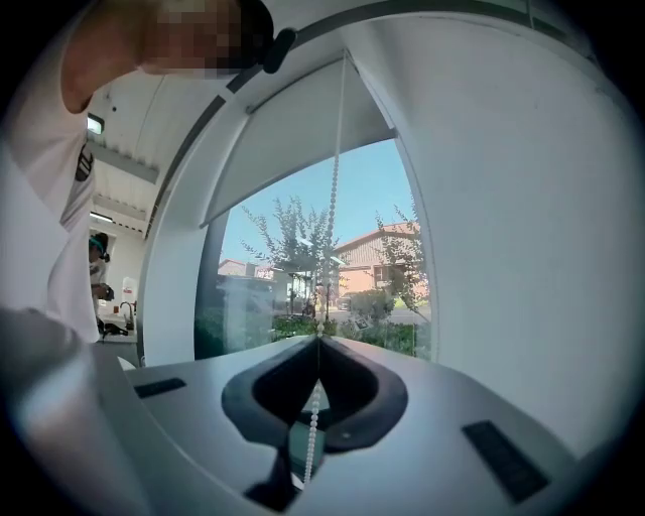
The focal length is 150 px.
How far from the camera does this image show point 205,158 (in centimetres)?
54.6

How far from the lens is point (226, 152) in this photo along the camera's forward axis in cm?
64.2

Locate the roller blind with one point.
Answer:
[292, 140]

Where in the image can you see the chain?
(333, 202)

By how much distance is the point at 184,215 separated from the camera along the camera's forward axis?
1.578 ft

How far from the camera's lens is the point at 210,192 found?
1.889 ft

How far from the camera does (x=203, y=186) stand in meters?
0.547

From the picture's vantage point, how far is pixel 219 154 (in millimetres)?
608

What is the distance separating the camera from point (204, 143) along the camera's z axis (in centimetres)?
53.2

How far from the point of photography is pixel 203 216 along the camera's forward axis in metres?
0.549
